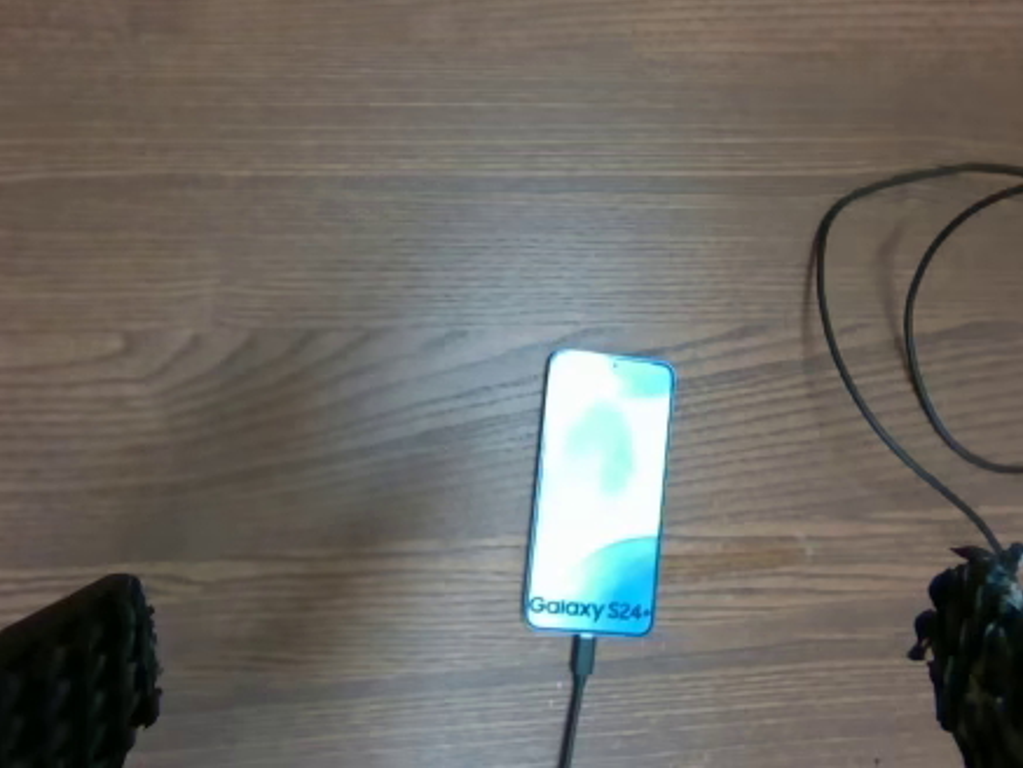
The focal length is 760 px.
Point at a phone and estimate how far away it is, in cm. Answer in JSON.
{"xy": [609, 392], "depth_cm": 44.6}
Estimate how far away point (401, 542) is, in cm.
42.6
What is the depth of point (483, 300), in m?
0.449
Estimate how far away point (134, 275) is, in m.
0.419
